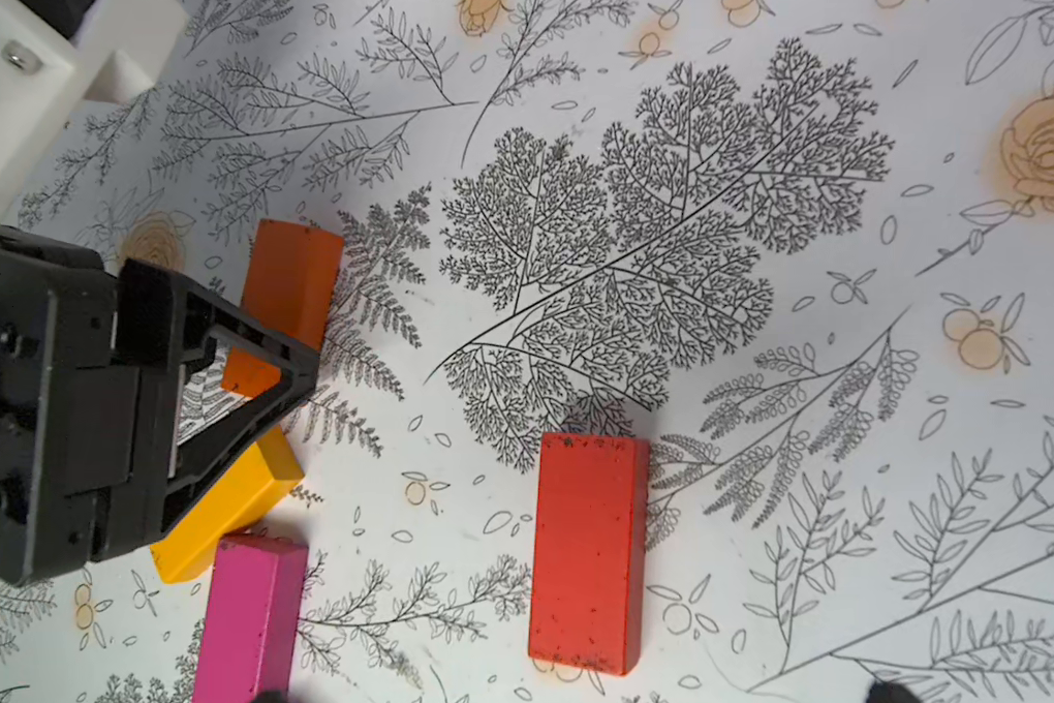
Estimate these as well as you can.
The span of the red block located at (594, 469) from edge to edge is 3.2 cm.
